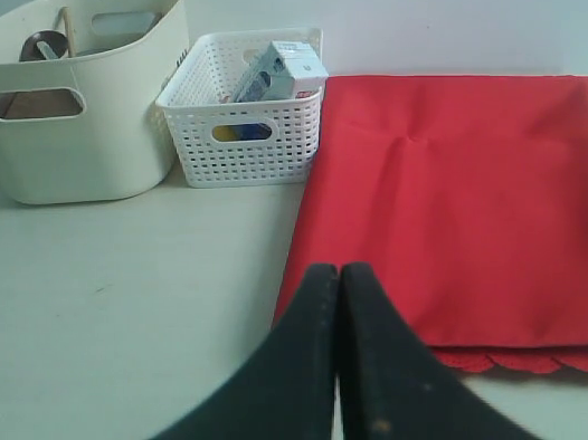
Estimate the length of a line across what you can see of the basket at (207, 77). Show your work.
Actual span ≈ 13.5 cm
Edges: (165, 112), (320, 104)
Span in pixels = √((320 − 165)² + (112 − 104)²) = 155 px
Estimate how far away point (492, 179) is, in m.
0.493
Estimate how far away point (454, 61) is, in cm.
68.8
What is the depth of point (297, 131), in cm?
49.3
